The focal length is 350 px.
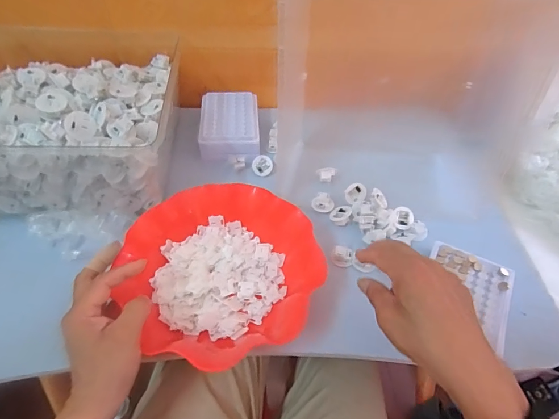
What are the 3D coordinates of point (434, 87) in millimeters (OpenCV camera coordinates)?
(240, -188, 542)

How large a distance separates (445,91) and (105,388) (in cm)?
57.4

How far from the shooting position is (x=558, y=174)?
22.32 inches

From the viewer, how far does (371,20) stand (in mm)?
533

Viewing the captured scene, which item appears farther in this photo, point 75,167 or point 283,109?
point 283,109

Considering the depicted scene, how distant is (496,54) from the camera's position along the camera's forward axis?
489 mm

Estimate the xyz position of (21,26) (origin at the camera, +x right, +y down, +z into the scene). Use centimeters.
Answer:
(-42.4, -30.0, 57.7)

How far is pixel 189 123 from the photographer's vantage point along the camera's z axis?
65.4 cm

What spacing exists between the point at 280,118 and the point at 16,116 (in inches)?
13.52

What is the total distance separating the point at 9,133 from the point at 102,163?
103 millimetres

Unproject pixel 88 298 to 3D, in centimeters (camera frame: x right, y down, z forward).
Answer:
(-18.1, 8.5, 33.3)

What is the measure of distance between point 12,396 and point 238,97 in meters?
0.939

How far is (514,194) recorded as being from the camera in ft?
1.908

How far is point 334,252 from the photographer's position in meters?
0.469

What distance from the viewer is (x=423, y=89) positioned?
54.9cm

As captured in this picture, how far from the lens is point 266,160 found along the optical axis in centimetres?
56.8

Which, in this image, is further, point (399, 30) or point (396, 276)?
point (399, 30)

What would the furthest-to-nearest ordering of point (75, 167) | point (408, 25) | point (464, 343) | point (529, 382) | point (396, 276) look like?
point (529, 382)
point (408, 25)
point (75, 167)
point (396, 276)
point (464, 343)

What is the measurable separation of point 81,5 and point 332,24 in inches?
15.79

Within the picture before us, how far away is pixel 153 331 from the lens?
367 mm

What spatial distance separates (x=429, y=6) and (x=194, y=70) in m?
0.394

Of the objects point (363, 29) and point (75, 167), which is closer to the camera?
point (75, 167)

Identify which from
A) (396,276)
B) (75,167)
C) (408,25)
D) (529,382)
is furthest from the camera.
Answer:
(529,382)
